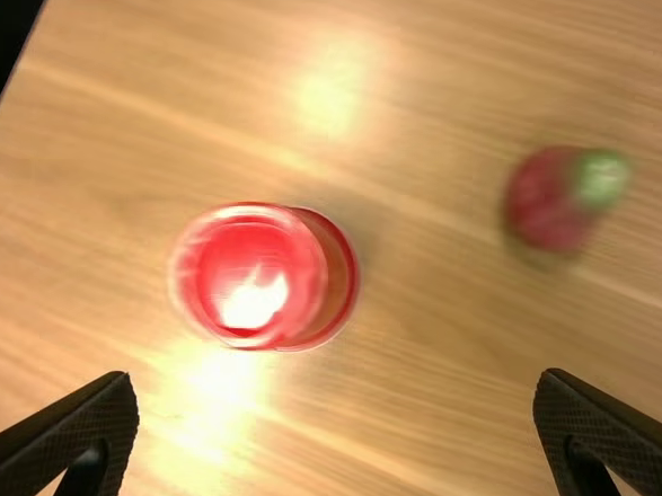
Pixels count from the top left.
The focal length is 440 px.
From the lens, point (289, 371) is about 29.2 cm away.
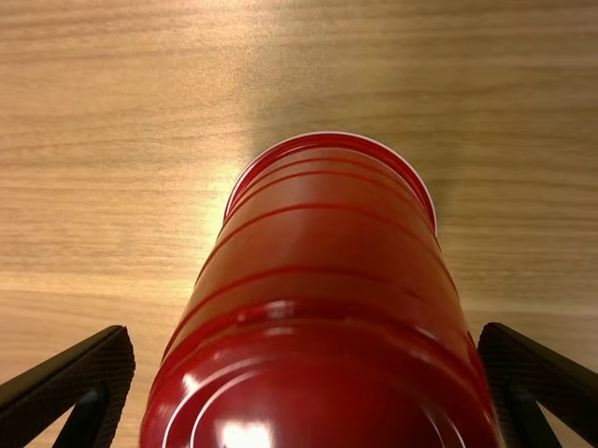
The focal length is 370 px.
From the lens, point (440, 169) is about 15.0 cm away.
